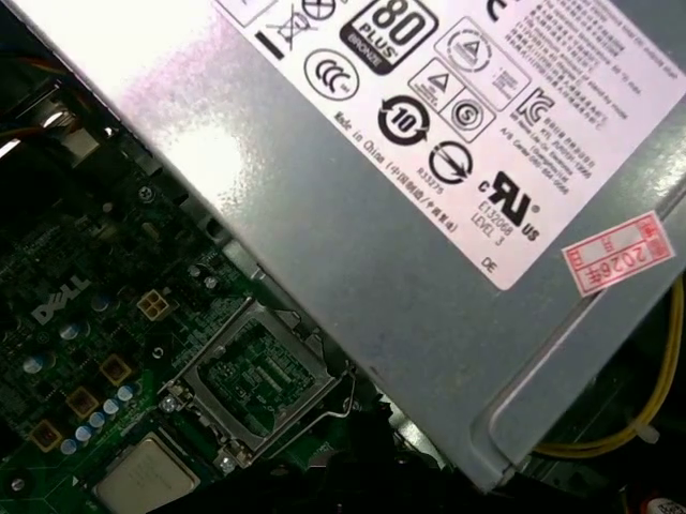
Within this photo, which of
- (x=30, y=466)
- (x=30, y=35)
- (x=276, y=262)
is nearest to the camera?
(x=276, y=262)

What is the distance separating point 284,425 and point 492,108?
0.163m

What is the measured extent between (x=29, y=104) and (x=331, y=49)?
0.148 meters

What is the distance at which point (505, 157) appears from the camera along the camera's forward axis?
0.185 ft

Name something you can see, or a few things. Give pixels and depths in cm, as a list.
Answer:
- cpu (145,484): 17.3 cm
- grey power supply (428,215): 5.4 cm

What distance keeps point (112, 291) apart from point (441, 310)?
0.568ft

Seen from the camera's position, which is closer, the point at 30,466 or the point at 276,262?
the point at 276,262

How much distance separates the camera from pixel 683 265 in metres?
0.057

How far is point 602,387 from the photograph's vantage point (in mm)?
209

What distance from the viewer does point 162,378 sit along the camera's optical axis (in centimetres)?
18.2

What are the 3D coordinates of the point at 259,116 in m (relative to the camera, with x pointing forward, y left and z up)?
(0.054, 0.010, 0.019)

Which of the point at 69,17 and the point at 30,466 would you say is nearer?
the point at 69,17

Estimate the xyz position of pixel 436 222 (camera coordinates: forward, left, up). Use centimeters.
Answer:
(5.4, -1.2, 0.5)

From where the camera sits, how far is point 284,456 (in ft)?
0.603

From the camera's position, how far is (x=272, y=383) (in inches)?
7.35

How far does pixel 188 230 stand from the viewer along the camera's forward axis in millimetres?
192

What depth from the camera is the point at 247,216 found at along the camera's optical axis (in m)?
0.053

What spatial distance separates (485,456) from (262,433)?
0.150 meters
